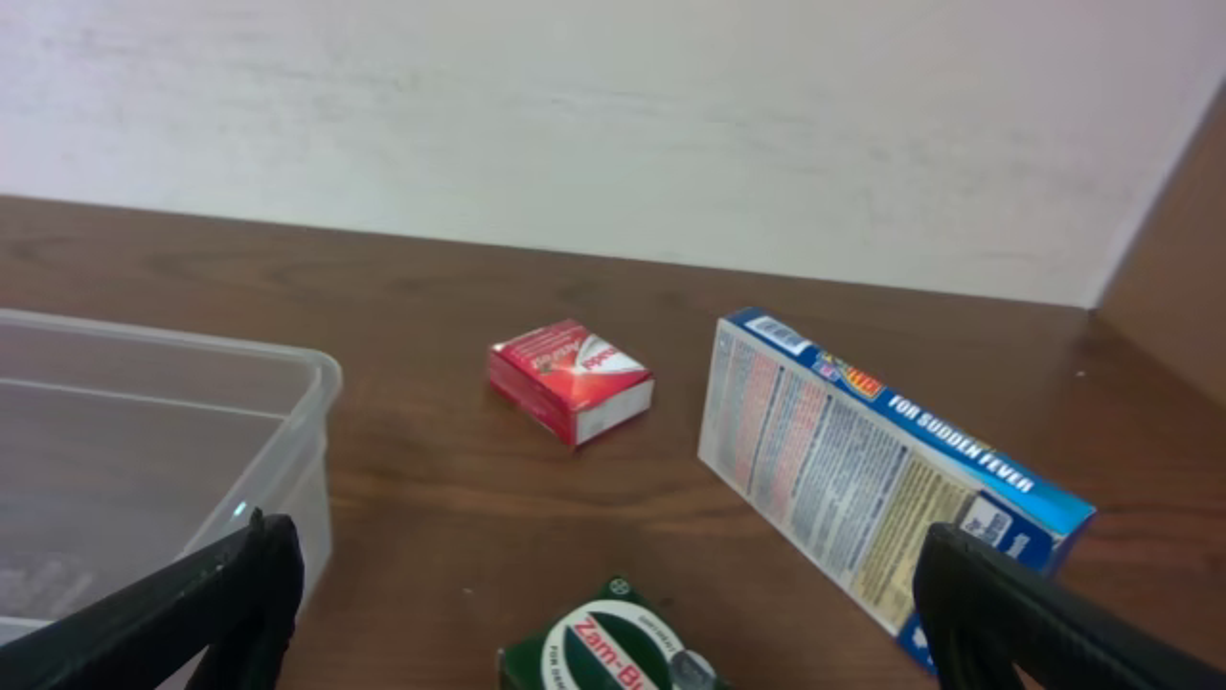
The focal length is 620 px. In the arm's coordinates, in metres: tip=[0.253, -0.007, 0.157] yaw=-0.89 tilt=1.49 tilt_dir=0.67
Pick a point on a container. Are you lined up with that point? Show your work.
Container: at (163, 437)
Where the gripper would land if it went straight down: below the picture
Error right in the picture ≈ -0.193 m
Error up in the picture ≈ 0.155 m
Picture right, in the arm's axes = (cos(yaw), sin(yaw)) = (cos(-0.89), sin(-0.89)) = (0.629, -0.777)
Picture up, in the arm's axes = (-sin(yaw), cos(yaw)) = (0.777, 0.629)
Move = error right * picture right + error up * picture up = -0.193 * (0.629, -0.777) + 0.155 * (0.777, 0.629) = (-0.001, 0.247) m
New position = tip + move = (0.253, -0.007) + (-0.001, 0.247) = (0.252, 0.240) m
Distance to move = sqrt((-0.001)^2 + 0.247^2) = 0.247 m
Lined up (within 0.02 m)? 0.247 >= 0.02, so no
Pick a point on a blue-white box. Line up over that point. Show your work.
Blue-white box: at (853, 468)
Where the gripper would land if it went straight down: below the picture
Error right in the picture ≈ 0.117 m
Error up in the picture ≈ 0.149 m
Picture right, in the arm's axes = (cos(yaw), sin(yaw)) = (cos(-0.89), sin(-0.89)) = (0.629, -0.777)
Picture up, in the arm's axes = (-sin(yaw), cos(yaw)) = (0.777, 0.629)
Move = error right * picture right + error up * picture up = 0.117 * (0.629, -0.777) + 0.149 * (0.777, 0.629) = (0.189, 0.003) m
New position = tip + move = (0.253, -0.007) + (0.189, 0.003) = (0.442, -0.004) m
Distance to move = sqrt(0.189^2 + 0.003^2) = 0.189 m
Lined up before the move (within 0.02 m)? 0.189 >= 0.02, so no
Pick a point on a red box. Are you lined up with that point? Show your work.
Red box: at (564, 374)
Where the gripper would land if it went straight down: below the picture
Error right in the picture ≈ -0.017 m
Error up in the picture ≈ 0.252 m
Picture right, in the arm's axes = (cos(yaw), sin(yaw)) = (cos(-0.89), sin(-0.89)) = (0.629, -0.777)
Picture up, in the arm's axes = (-sin(yaw), cos(yaw)) = (0.777, 0.629)
Move = error right * picture right + error up * picture up = -0.017 * (0.629, -0.777) + 0.252 * (0.777, 0.629) = (0.185, 0.172) m
New position = tip + move = (0.253, -0.007) + (0.185, 0.172) = (0.438, 0.165) m
Distance to move = sqrt(0.185^2 + 0.172^2) = 0.253 m
Lined up (within 0.02 m)? 0.253 >= 0.02, so no
